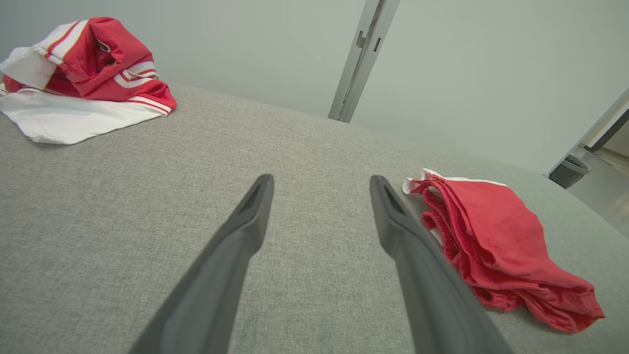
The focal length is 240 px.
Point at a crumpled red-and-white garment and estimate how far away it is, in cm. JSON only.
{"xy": [94, 64], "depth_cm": 25.3}
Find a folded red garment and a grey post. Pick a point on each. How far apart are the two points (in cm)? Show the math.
Folded red garment: pixel (496, 246), depth ≈ 19.7 cm
Grey post: pixel (361, 59), depth ≈ 67.1 cm
Difference in the image plane ≈ 37.6 cm
Depth difference = 67.1 - 19.7 = 47.4 cm
Total distance = sqrt(difference in the image plane^2 + depth difference^2) = sqrt(37.6^2 + 47.4^2) = 60.5 cm
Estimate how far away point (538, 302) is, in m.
0.20
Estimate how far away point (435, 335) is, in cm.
5.2
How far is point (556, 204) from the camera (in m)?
0.42
